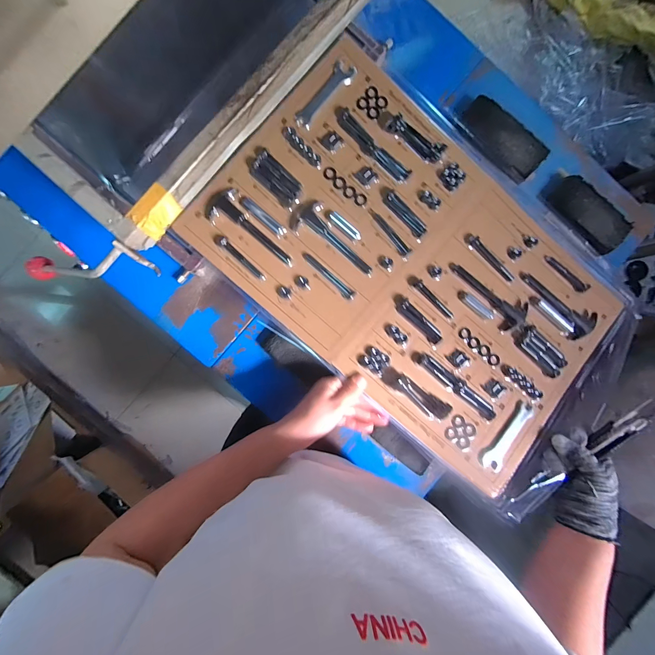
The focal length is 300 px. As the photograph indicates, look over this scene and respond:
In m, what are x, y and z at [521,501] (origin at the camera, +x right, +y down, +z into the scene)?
(0.286, 0.257, 0.441)

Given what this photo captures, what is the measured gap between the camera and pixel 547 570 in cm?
42.3

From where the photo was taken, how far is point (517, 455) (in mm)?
452

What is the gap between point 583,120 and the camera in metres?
1.354

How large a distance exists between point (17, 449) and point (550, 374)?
1.911m

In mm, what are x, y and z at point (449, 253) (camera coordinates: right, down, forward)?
(192, -116, 468)

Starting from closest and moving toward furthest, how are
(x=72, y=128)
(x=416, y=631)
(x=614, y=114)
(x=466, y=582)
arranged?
(x=416, y=631), (x=466, y=582), (x=72, y=128), (x=614, y=114)

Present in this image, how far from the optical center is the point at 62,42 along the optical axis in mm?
132

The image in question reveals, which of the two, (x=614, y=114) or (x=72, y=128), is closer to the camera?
(x=72, y=128)

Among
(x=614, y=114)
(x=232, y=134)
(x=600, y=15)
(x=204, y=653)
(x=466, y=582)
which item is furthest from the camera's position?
(x=600, y=15)

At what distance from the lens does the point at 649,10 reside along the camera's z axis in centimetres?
160.0

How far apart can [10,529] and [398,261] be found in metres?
1.778

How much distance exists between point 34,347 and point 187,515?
164.1 centimetres

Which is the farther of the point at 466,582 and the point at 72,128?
the point at 72,128

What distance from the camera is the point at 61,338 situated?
1.438 m

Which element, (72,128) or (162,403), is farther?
(162,403)

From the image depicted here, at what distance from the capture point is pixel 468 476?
44.1cm

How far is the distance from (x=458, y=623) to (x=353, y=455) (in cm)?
29.1

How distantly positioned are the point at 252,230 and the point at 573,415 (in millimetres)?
564

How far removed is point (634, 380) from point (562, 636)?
1227 millimetres

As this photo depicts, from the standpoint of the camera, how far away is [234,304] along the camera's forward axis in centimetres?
47.8

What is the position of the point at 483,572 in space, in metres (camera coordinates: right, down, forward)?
(0.137, 0.215, 0.262)

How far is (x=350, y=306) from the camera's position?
1.461 feet
